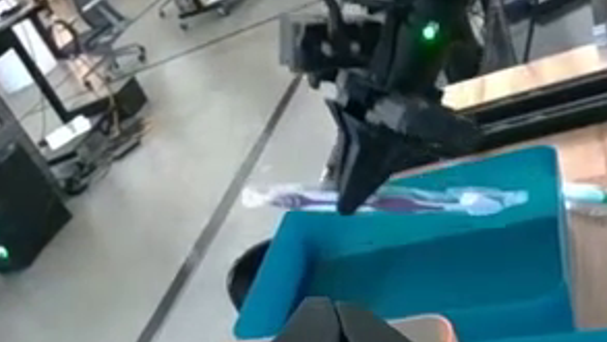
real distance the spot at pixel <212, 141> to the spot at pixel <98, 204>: 0.8 meters
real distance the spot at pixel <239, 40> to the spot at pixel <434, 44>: 5.1 meters
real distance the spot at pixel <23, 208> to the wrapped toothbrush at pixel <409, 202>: 3.5 meters
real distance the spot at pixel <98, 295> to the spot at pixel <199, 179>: 0.9 meters
